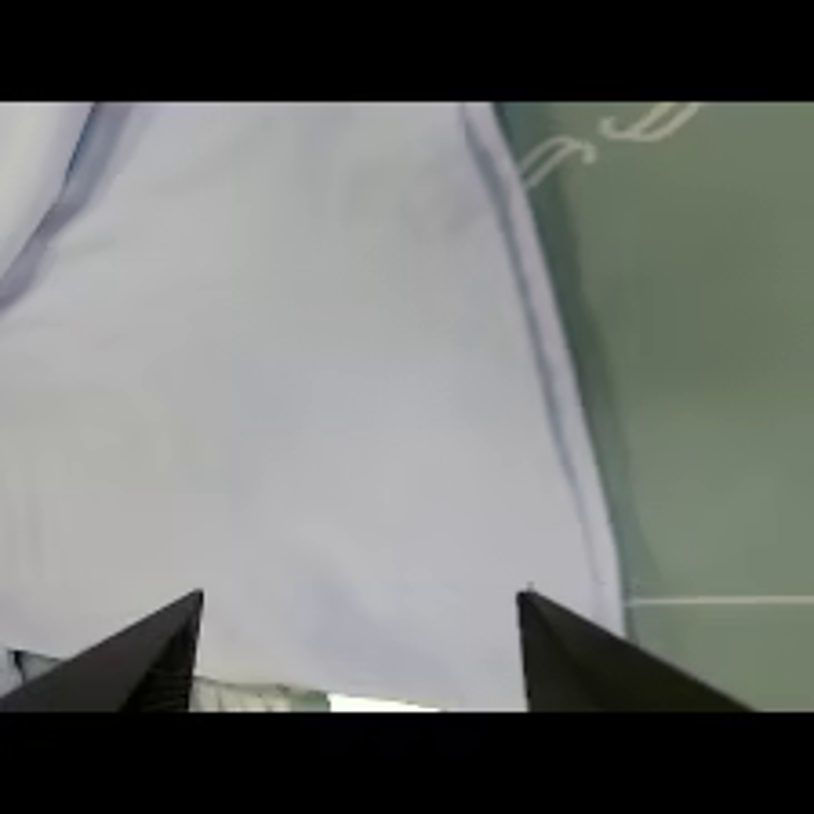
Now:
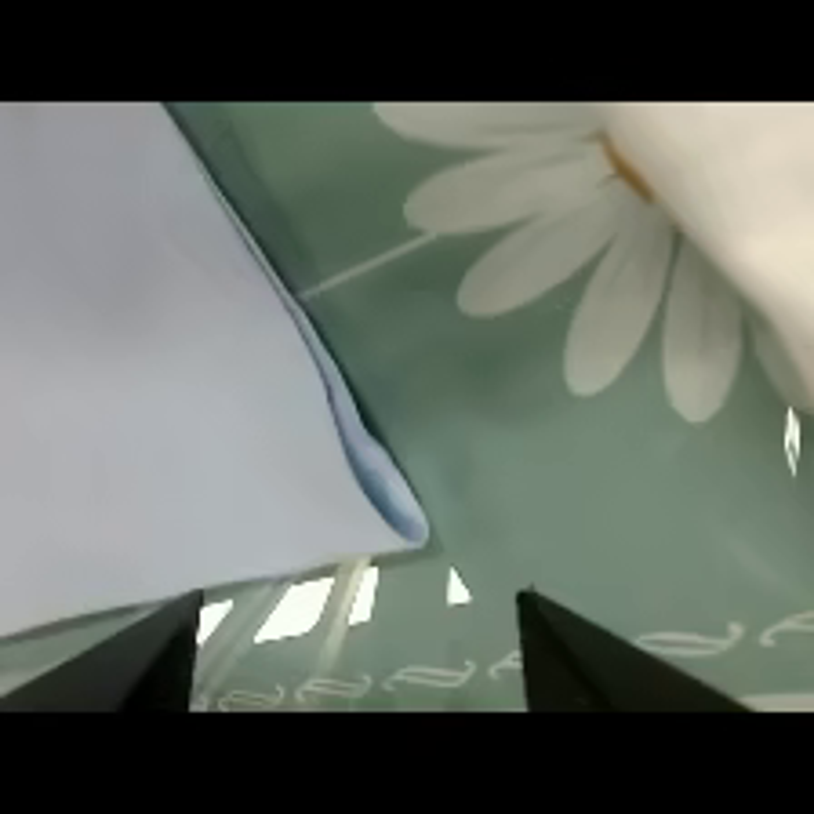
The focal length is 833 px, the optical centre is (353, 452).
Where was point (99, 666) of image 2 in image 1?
on the gripper
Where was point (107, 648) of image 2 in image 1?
on the gripper
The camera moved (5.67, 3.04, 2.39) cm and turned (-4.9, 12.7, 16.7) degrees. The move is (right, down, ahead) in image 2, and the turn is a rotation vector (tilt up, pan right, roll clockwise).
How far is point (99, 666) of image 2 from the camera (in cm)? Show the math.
Match in image 1: it moves with the camera, so can't triangulate
Estimated depth ≈ 14.8 cm
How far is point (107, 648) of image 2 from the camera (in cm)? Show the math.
Match in image 1: it moves with the camera, so can't triangulate
Estimated depth ≈ 15.7 cm
